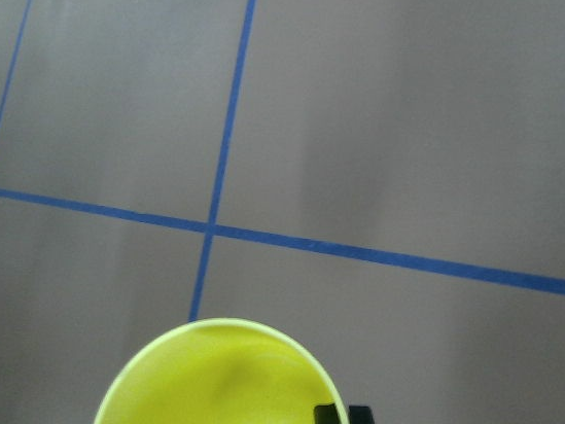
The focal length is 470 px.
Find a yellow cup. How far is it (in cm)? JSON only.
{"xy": [216, 372], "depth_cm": 21.4}
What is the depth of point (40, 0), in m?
0.654
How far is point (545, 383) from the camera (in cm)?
30.8
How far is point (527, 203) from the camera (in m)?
0.336
